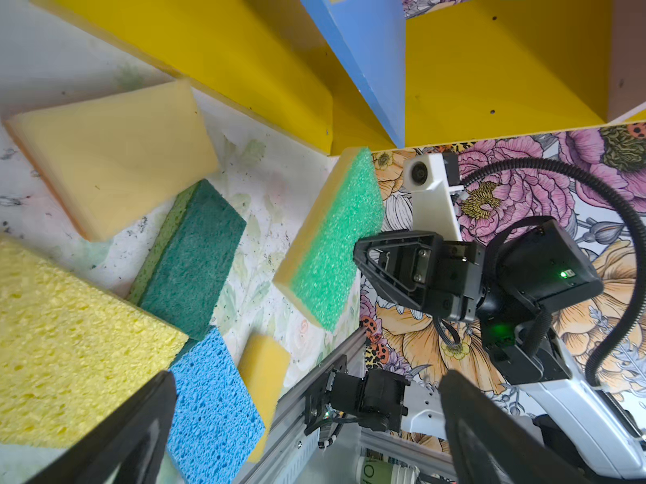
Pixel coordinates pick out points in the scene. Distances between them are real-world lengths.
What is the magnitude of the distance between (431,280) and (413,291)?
0.02 meters

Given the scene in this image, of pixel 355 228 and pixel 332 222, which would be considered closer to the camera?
pixel 332 222

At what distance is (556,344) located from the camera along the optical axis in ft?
1.00

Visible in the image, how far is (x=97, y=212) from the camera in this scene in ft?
0.51

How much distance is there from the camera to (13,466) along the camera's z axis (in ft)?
0.47

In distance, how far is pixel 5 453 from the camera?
14.0cm

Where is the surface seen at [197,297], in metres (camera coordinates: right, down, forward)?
(-0.108, 0.044, 0.229)

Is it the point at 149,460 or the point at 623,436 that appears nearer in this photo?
the point at 149,460

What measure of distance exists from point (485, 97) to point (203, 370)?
1.657 ft

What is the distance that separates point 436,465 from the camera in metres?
0.77

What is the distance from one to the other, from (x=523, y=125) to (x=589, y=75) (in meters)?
0.09

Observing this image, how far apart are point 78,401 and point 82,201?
0.11m

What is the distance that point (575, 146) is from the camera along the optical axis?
2.225 ft

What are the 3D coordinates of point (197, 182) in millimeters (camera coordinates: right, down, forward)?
(-109, -48, 229)

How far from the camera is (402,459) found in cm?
80.8

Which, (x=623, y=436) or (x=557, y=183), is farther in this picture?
(x=557, y=183)

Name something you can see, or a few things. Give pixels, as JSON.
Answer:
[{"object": "cut-off label", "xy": [368, 472]}]

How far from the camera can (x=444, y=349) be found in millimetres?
779
